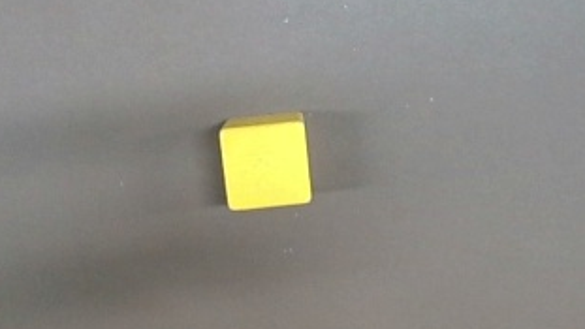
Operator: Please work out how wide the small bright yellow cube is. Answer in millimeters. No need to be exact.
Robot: 51
